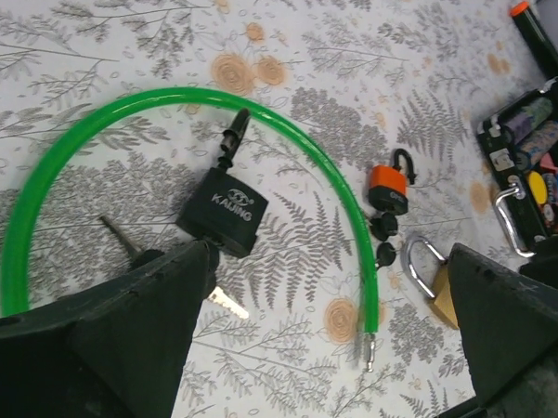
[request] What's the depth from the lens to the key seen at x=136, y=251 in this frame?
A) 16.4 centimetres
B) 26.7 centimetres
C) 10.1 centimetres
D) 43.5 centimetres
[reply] B) 26.7 centimetres
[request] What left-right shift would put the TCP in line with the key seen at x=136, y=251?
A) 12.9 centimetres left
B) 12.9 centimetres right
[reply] A) 12.9 centimetres left
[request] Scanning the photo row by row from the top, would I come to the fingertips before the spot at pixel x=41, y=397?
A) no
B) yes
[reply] B) yes
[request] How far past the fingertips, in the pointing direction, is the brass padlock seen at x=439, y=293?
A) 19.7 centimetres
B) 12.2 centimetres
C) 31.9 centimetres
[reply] B) 12.2 centimetres
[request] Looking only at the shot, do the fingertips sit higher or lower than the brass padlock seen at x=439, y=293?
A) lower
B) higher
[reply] B) higher
